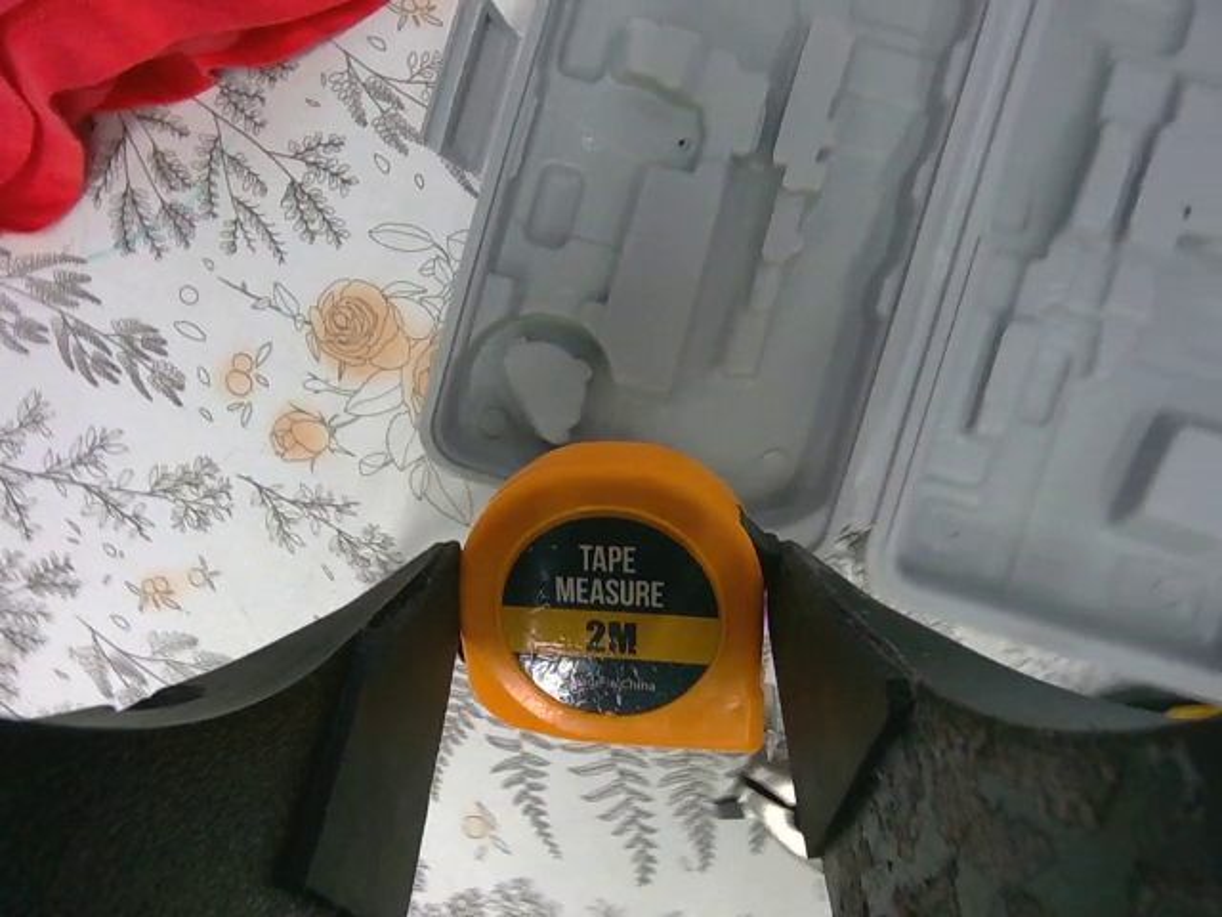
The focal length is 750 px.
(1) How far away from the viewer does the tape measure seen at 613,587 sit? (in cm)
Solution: Around 13.2 centimeters.
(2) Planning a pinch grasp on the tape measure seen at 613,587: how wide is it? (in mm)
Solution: About 54 millimeters.
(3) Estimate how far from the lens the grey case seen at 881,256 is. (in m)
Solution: Looks like 0.212 meters.
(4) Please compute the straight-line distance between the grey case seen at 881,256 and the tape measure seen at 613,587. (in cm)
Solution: About 13.7 centimeters.
